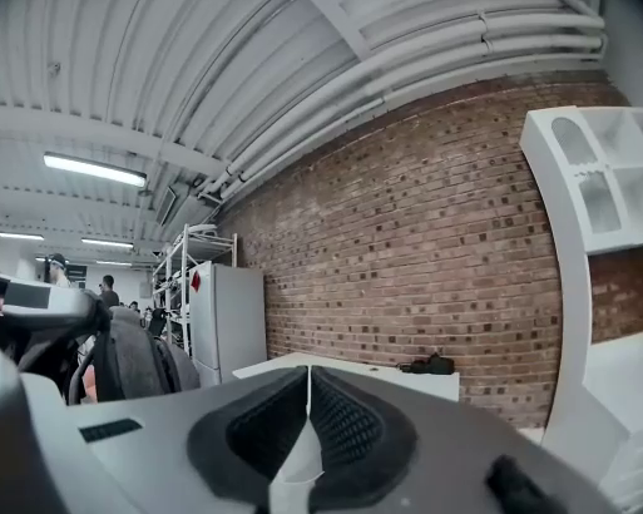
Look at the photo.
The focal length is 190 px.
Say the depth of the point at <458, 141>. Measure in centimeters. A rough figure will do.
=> Approximately 96 centimeters.
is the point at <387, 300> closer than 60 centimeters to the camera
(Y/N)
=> N
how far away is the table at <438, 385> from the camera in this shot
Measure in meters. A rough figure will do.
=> Looks like 0.70 meters.
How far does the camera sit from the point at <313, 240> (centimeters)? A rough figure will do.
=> Looks like 153 centimeters.
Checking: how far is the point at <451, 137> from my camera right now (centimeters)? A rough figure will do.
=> That's 99 centimeters.
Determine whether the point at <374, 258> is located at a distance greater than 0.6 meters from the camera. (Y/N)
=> Y
